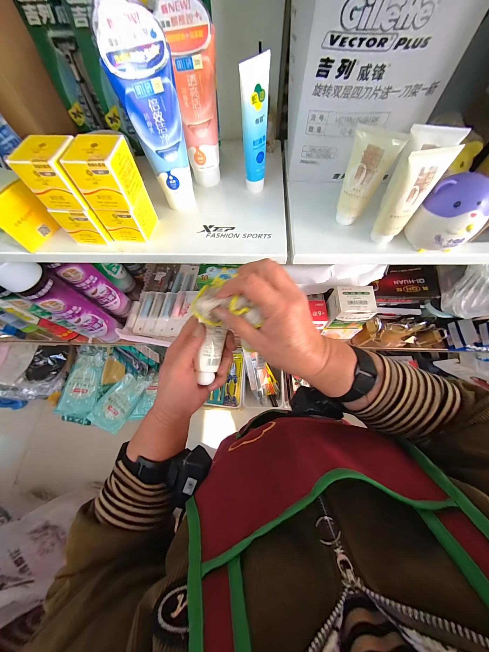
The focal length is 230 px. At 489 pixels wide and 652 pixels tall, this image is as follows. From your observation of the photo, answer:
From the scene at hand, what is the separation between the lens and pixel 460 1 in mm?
206

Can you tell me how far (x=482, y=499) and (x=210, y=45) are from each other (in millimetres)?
497

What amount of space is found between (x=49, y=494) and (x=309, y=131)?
1666mm

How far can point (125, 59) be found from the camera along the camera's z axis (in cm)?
22.0

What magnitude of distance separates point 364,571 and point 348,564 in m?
0.010

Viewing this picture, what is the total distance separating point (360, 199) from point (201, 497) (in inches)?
15.51

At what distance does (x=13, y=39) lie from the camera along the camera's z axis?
0.299m

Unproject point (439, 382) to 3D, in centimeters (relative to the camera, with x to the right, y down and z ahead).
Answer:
(22.2, 6.5, 26.0)

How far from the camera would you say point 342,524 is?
0.572 ft

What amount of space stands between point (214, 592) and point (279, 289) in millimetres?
231

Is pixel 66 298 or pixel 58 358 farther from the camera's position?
pixel 58 358

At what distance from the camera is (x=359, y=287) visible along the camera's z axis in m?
0.515

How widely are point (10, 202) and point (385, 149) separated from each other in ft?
1.447

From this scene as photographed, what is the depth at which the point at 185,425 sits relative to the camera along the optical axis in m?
0.296

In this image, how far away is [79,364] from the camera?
1061 millimetres

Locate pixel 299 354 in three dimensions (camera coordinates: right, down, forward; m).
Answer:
(0.056, 0.029, 0.231)

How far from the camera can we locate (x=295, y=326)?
226mm

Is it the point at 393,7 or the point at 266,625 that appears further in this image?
the point at 393,7

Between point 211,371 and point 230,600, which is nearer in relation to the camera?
point 230,600

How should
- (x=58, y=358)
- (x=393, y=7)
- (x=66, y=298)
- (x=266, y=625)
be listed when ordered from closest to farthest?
(x=266, y=625)
(x=393, y=7)
(x=66, y=298)
(x=58, y=358)

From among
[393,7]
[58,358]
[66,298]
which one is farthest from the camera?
[58,358]

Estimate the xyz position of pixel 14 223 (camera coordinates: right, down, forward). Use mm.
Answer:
(-294, -131, 291)

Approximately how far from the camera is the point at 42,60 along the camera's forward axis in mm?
335
